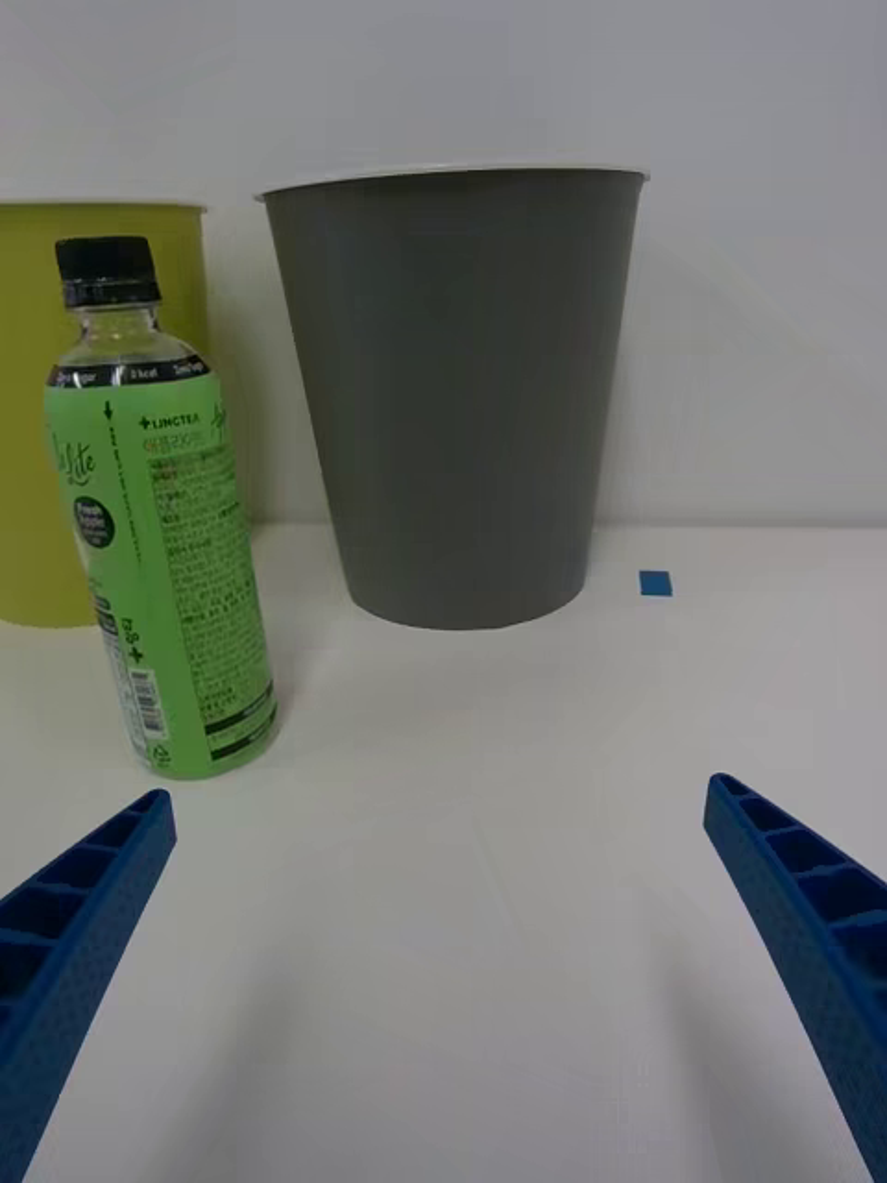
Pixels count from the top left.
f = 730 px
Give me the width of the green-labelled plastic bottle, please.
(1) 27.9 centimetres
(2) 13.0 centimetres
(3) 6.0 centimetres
3
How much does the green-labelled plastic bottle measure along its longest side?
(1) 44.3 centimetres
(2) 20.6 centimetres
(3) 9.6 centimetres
2
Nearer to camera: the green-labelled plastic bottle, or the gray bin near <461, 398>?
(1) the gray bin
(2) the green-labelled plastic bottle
2
